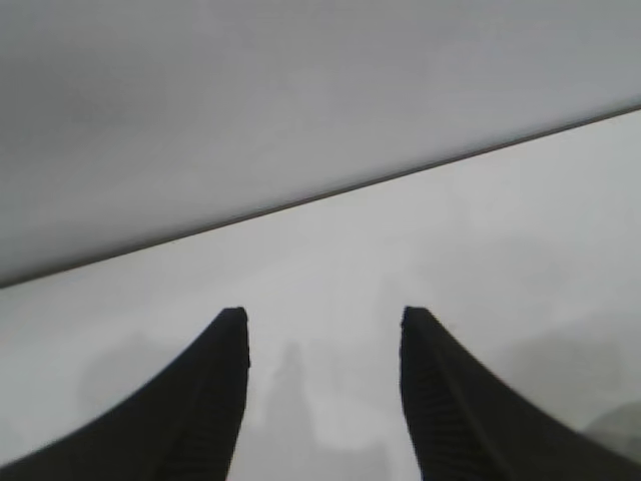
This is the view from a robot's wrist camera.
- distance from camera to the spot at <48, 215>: 26.4 centimetres.
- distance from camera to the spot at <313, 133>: 28.2 centimetres.
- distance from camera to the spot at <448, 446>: 8.7 centimetres.
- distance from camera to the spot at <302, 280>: 31.1 centimetres.
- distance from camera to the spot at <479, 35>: 24.8 centimetres.
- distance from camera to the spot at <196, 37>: 19.0 centimetres.
